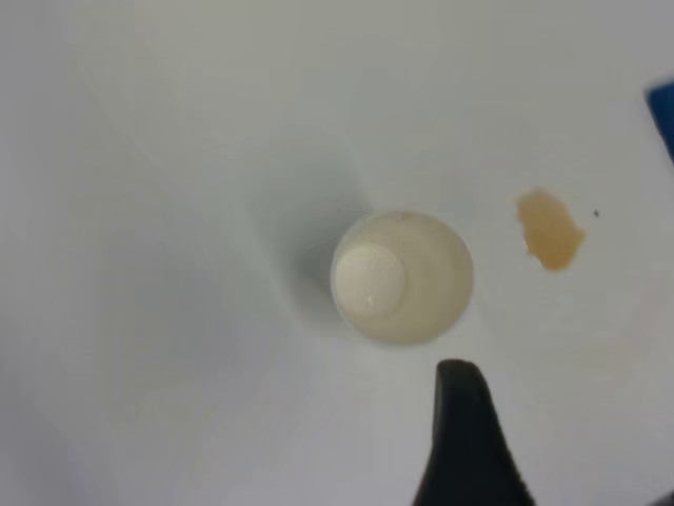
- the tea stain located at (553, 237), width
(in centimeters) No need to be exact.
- 5 cm
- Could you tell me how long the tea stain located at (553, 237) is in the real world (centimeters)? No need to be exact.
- 7 cm
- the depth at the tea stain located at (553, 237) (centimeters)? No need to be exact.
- 54 cm
